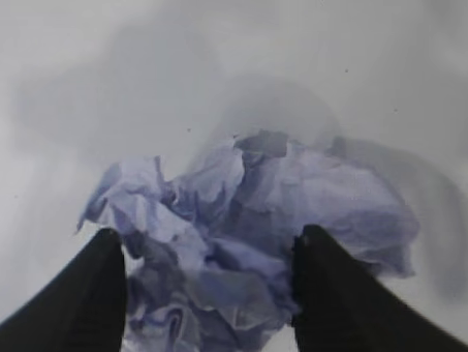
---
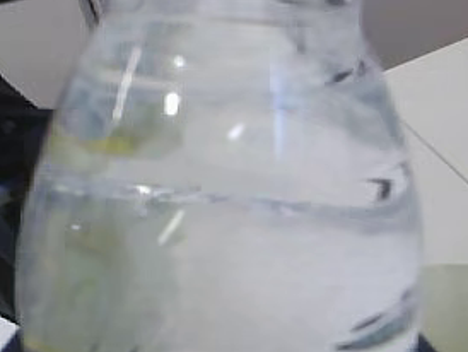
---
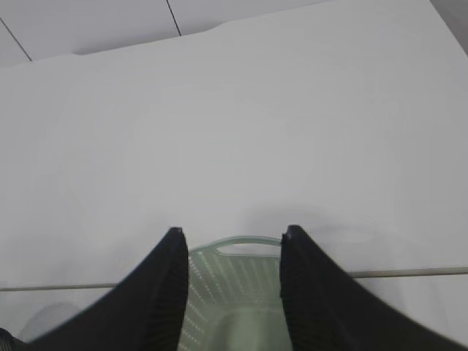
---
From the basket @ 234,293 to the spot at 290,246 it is 0.277 m.
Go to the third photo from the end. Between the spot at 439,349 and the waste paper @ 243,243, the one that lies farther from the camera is the waste paper @ 243,243.
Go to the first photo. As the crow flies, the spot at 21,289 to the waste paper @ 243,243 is 0.091 m.
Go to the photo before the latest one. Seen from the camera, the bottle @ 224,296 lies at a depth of 0.079 m.
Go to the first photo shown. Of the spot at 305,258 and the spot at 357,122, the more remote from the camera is the spot at 357,122.
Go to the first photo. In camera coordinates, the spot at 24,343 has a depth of 0.073 m.
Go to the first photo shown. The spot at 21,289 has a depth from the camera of 0.166 m.
